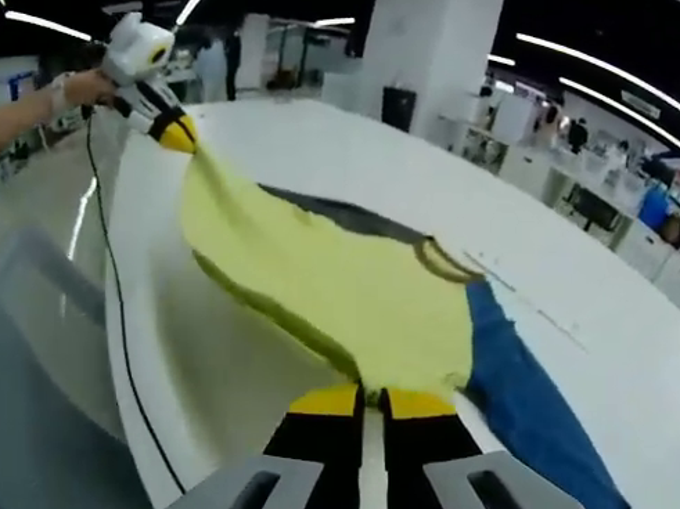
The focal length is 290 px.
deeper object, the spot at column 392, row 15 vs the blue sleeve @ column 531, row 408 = spot at column 392, row 15
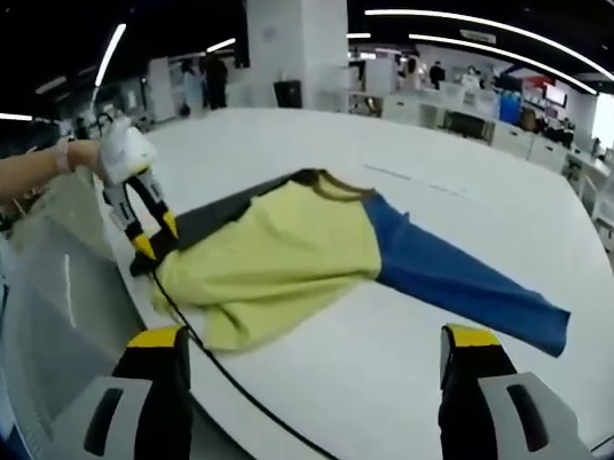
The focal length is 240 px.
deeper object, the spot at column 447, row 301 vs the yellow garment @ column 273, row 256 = yellow garment @ column 273, row 256
